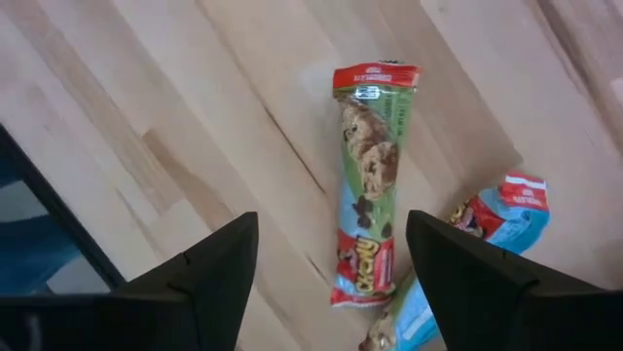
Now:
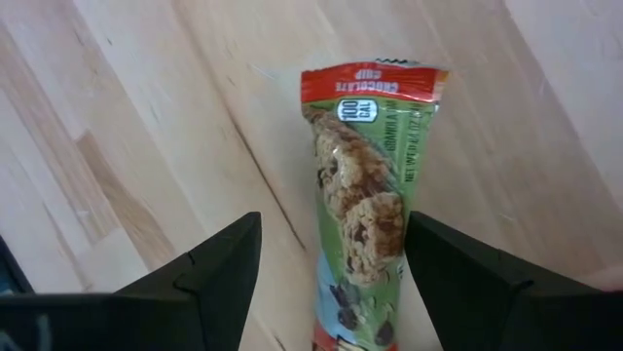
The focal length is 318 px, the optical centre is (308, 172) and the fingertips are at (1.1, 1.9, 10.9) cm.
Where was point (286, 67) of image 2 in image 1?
[302, 69]
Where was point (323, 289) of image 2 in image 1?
[346, 208]
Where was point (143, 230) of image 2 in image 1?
[203, 198]
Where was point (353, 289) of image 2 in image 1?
[368, 202]
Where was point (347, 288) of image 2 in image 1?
[363, 202]
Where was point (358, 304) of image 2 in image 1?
[371, 212]
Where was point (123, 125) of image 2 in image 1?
[180, 121]
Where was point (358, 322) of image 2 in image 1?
[371, 222]
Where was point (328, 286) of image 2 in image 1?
[350, 205]
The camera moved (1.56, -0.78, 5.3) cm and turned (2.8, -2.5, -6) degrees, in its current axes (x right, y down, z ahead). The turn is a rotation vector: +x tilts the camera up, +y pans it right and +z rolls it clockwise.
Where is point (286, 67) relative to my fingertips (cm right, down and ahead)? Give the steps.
In image 1: (302, 69)
Lens distortion: small
Corrected for the turn = (302, 69) rotated by (-2.8, 2.5, 6) degrees = (326, 86)
Parallax in x = 326 - 286 = 40 px
Pixels from centre = 326 - 308 = 18 px
Depth = (focal length * move right - pixels from centre * move ahead) / parallax = (318 * 1.56 - 18 * 5.3) / 40 = (496.08 - 95.4) / 40 = 400.68 / 40 = 10.0 cm
Right of the camera = (x - centre x) * depth / focal length = (286 - 308) * 10.0 / 318 = -0.7 cm
Down from the camera = (y - centre y) * depth / focal length = (67 - 172) * 10.0 / 318 = -3.3 cm
Offset = (right, down, depth) - fingertips = (-0.7, -3.3, 10.0) - (1.1, 1.9, 10.9) = (-1.8, -5.2, -0.9) cm
Between the fingers? no
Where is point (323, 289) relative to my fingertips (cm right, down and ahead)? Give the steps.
In image 1: (346, 208)
Lens distortion: small
Corrected for the turn = (346, 208) rotated by (-2.8, 2.5, 6) degrees = (356, 229)
Parallax in y = 229 - 289 = -60 px
Pixels from centre = 229 - 172 = 57 px
Depth = (focal length * move down - pixels from centre * move ahead) / parallax = (318 * (-0.78) - 57 * 5.3) / (-60) = (-248.04 - 302.1) / (-60) = -550.14 / (-60) = 9.2 cm
Right of the camera = (x - centre x) * depth / focal length = (323 - 308) * 9.2 / 318 = 0.4 cm
Down from the camera = (y - centre y) * depth / focal length = (289 - 172) * 9.2 / 318 = 3.4 cm
Offset = (right, down, depth) - fingertips = (0.4, 3.4, 9.2) - (1.1, 1.9, 10.9) = (-0.7, 1.5, -1.7) cm
Between the fingers? yes
